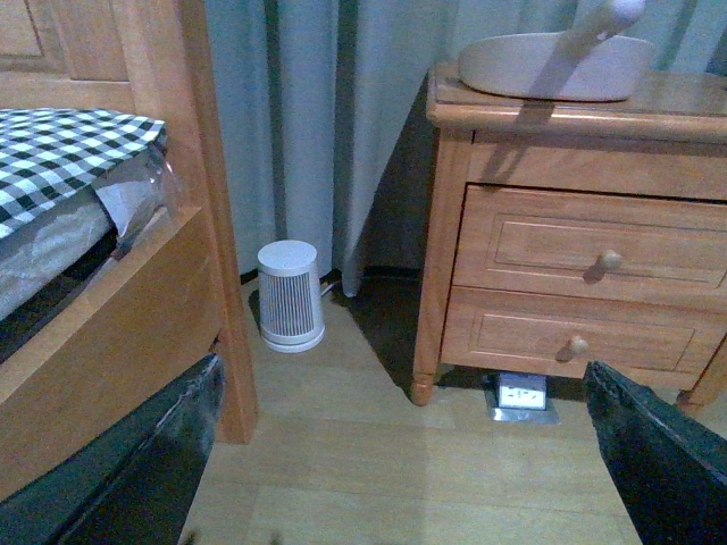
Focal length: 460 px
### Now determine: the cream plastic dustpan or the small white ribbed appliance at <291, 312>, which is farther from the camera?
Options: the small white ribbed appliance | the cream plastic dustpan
the small white ribbed appliance

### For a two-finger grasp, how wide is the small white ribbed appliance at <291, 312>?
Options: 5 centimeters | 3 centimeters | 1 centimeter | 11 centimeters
11 centimeters

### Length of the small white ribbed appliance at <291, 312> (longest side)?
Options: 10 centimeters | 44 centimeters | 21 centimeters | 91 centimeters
21 centimeters

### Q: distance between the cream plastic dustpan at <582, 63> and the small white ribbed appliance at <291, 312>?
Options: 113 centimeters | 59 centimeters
59 centimeters

